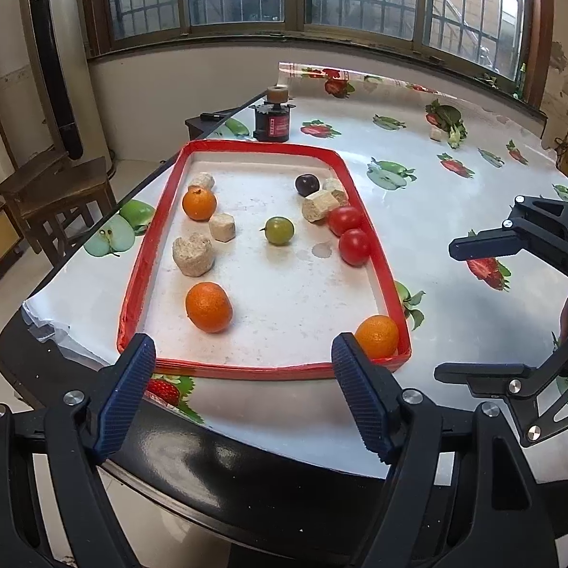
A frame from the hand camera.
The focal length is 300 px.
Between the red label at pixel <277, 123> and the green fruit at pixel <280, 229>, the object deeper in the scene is the red label.
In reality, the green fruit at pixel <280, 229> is 2.7 cm wide.
